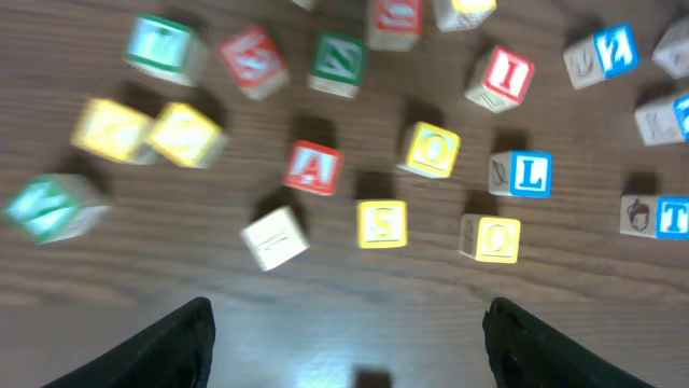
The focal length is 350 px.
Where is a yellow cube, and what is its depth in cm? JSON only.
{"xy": [381, 213], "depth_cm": 22.7}
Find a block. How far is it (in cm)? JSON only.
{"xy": [250, 54], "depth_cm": 21.3}
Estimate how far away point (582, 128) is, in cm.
27.4
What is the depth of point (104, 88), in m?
0.234
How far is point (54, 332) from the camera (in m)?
0.234
